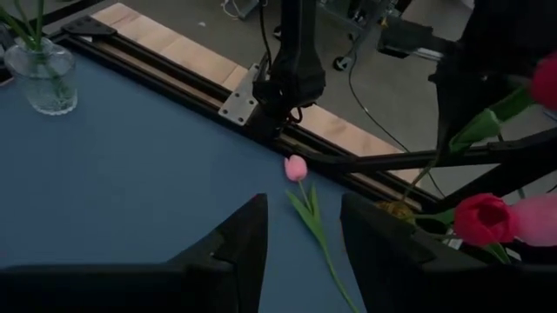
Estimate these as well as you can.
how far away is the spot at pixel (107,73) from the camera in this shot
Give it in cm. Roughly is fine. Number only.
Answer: 48
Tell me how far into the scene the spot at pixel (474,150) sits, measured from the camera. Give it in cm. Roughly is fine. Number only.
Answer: 41
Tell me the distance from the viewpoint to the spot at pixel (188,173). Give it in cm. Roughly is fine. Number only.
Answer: 42
